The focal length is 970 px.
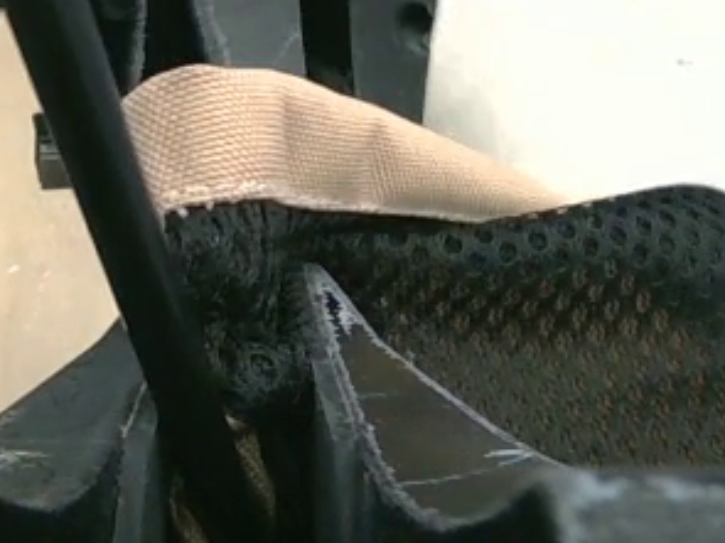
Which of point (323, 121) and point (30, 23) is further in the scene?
point (323, 121)

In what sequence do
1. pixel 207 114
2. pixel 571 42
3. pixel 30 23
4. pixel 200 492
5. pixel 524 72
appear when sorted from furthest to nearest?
pixel 571 42, pixel 524 72, pixel 207 114, pixel 200 492, pixel 30 23

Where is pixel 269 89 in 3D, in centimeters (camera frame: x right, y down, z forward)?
(-1.3, -2.5, 13.0)

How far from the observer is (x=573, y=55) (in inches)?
23.97

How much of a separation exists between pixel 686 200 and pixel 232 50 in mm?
78

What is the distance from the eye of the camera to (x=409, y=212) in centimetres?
14.9

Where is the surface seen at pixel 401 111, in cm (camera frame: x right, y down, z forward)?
(0.7, -2.9, 17.5)

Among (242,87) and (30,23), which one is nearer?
(30,23)

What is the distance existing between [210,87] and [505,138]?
1.427 feet

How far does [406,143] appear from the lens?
14.7 cm

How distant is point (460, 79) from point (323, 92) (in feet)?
1.416

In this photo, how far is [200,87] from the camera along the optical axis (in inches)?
4.94

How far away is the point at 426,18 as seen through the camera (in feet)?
0.580

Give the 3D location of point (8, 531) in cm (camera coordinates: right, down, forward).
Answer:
(-1.8, 1.3, 4.8)

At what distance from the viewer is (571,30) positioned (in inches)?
24.90

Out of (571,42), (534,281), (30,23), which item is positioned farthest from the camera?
(571,42)

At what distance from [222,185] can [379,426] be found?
0.162ft

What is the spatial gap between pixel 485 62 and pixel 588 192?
0.094 m

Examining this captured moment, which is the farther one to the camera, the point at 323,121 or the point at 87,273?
the point at 87,273

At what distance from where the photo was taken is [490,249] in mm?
151

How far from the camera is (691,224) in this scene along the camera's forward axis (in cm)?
15.9

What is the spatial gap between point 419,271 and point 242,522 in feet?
0.176

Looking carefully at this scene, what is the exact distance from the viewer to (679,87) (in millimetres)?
632
